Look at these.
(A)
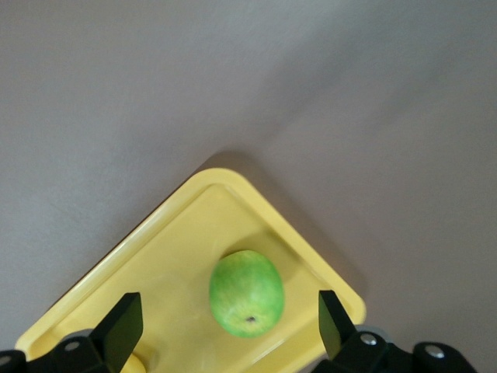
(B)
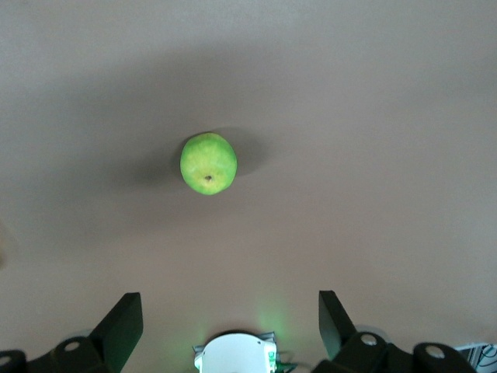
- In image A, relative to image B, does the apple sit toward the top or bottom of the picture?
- Bottom.
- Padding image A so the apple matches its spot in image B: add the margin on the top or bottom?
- Bottom.
